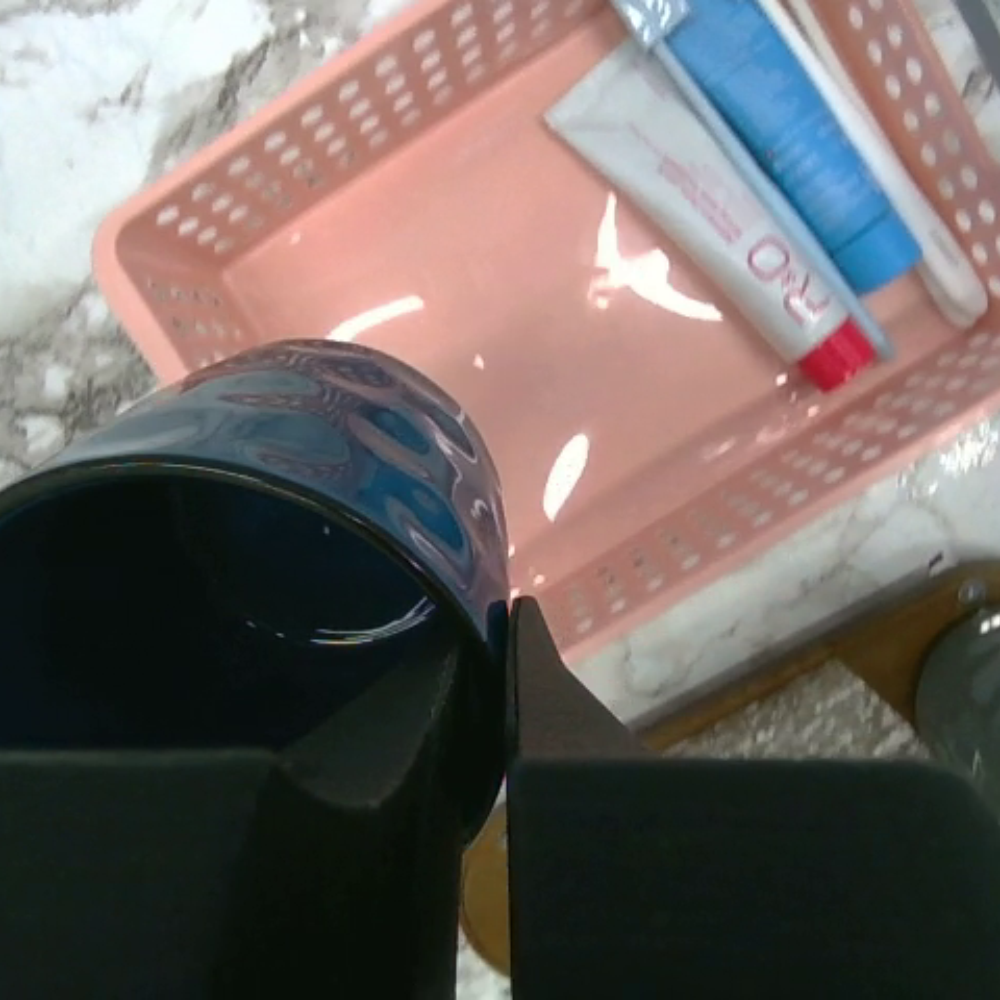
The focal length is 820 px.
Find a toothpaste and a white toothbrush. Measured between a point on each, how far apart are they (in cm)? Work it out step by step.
Toothpaste: at (621, 119), depth ≈ 32.4 cm
White toothbrush: at (951, 280), depth ≈ 32.8 cm
Gap in the image plane ≈ 14.8 cm
Depth gap = 32.8 - 32.4 = 0.4 cm
Distance = √(gap in the image plane² + depth gap²) = √(14.8² + 0.4²) = 14.8 cm
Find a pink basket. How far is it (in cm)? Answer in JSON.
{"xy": [401, 207], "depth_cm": 34.0}
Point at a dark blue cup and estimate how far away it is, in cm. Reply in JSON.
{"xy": [280, 530], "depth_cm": 18.8}
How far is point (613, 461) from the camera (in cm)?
35.7
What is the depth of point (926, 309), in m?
0.345
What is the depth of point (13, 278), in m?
0.348
